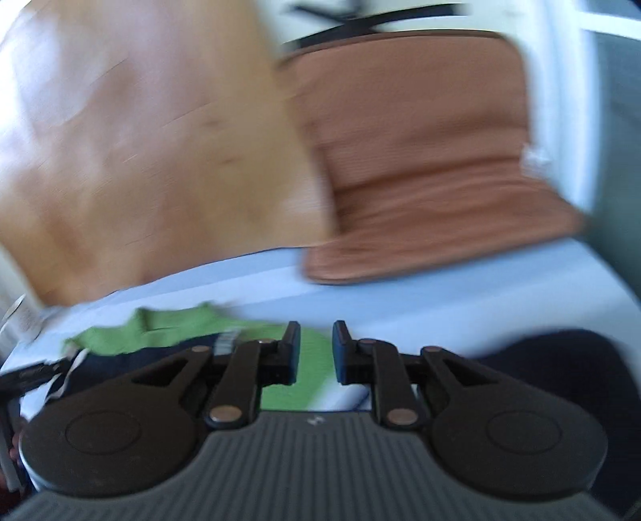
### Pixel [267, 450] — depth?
4.6 centimeters

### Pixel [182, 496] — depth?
3.2 centimeters

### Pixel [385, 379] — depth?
7.1 centimeters

